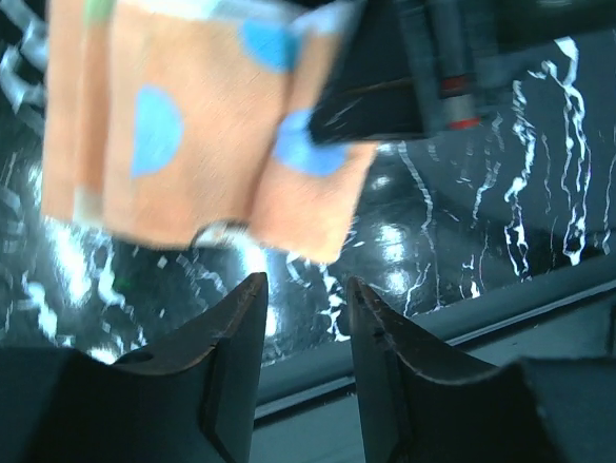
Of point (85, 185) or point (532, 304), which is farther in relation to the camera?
point (532, 304)

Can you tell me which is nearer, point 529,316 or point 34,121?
point 34,121

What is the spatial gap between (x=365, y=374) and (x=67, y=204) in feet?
0.548

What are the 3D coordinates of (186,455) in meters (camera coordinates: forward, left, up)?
(0.065, 0.019, -0.036)

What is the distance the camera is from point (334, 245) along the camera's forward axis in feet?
0.735

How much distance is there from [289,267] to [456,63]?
15.1cm

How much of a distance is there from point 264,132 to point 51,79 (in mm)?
100

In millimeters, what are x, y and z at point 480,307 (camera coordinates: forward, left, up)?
(314, -134, -59)

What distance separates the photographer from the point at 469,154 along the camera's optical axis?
0.931 feet

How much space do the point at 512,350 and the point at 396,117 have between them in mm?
250

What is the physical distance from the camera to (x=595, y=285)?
1.165 ft

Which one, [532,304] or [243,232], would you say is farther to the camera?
[532,304]

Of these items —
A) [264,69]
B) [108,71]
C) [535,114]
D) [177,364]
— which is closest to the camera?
[177,364]

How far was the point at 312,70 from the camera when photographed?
7.99 inches

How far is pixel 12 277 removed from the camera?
0.205 meters

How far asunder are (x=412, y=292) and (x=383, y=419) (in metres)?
0.218

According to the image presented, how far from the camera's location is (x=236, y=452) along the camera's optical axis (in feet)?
0.318

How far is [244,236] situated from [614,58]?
12.46 inches

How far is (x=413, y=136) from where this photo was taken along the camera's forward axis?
0.574 ft

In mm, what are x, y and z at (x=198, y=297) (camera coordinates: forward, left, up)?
(239, 64, -39)

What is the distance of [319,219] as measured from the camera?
8.55 inches

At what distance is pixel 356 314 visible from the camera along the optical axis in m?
0.125

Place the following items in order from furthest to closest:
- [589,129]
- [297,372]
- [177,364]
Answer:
[589,129], [297,372], [177,364]
